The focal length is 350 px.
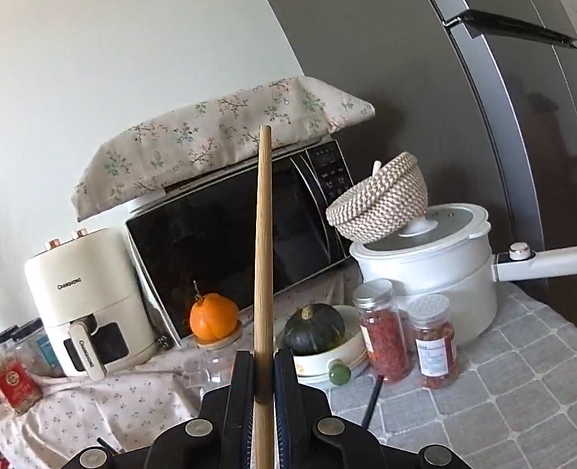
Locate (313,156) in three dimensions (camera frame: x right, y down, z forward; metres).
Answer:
(0.051, -0.153, 0.666)

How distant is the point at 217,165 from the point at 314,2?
0.57 meters

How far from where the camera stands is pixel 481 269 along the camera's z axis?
1.434 feet

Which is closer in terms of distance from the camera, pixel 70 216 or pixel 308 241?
pixel 308 241

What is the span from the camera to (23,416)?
48.1 cm

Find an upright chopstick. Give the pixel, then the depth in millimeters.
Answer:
(265,260), 141 millimeters

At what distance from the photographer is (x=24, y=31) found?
2.272ft

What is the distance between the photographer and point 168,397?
0.56 m

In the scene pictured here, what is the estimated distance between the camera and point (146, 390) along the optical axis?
55.3 centimetres

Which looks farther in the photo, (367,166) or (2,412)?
(367,166)

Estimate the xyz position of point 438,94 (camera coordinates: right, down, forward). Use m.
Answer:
(0.300, -0.285, 0.605)

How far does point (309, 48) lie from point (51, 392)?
1089mm

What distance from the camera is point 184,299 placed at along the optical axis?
58.3 cm

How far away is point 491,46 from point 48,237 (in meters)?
1.07

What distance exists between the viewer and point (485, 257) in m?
0.45

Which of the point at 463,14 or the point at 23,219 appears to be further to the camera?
the point at 23,219

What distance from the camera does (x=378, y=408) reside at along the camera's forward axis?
410 mm

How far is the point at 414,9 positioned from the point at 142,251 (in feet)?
2.26
